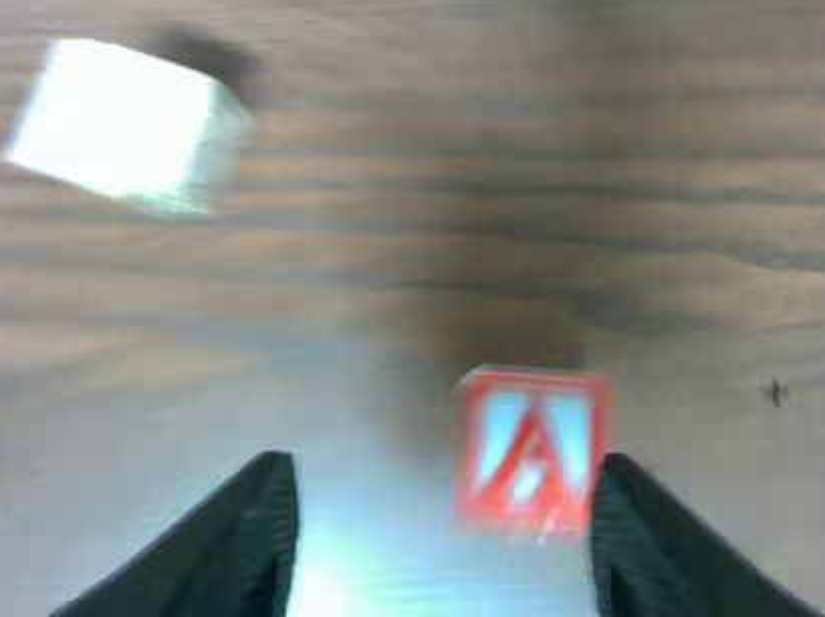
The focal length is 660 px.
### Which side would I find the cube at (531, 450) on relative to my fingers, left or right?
right

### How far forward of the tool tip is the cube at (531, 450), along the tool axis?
approximately 0.03 metres

